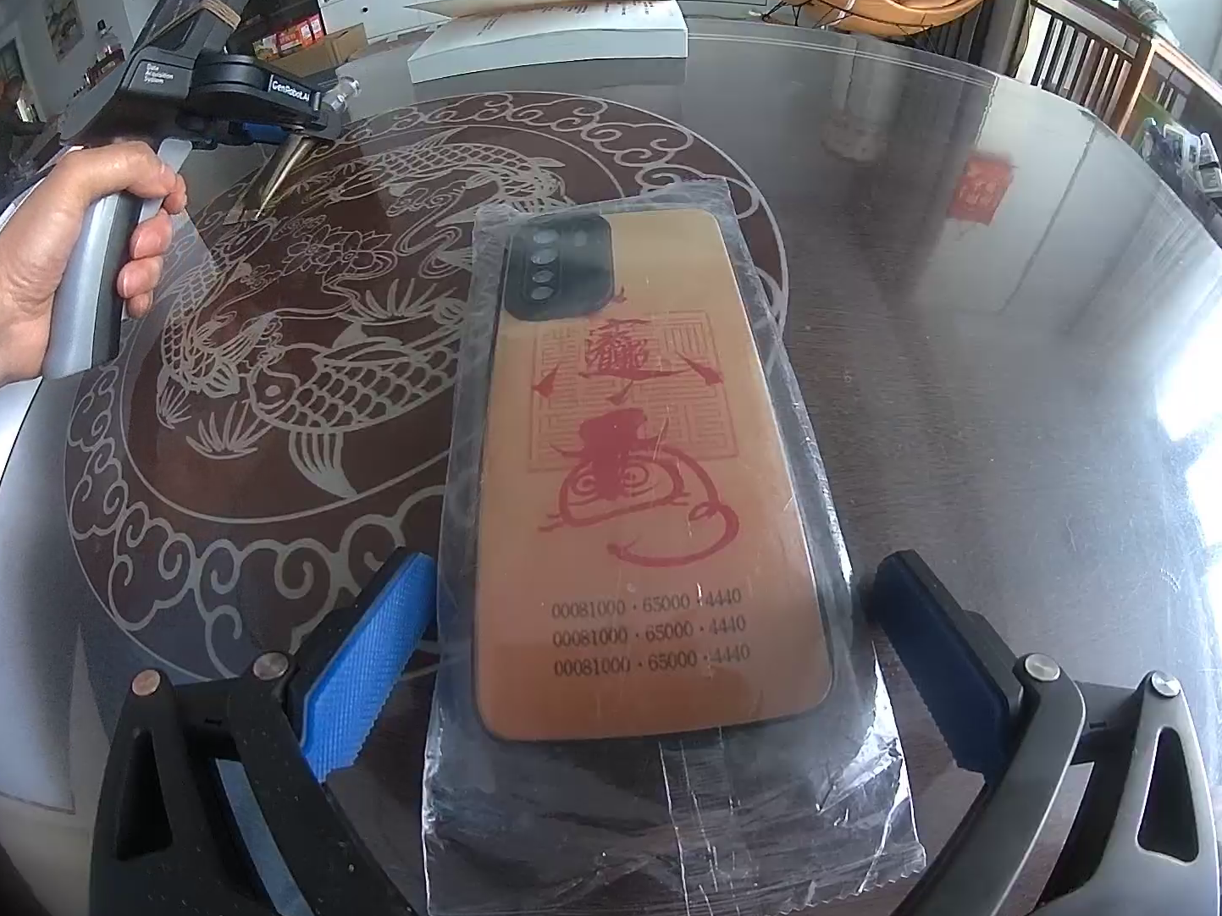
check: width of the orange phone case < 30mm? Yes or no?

no

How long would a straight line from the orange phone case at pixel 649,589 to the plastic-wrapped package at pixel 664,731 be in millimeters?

28

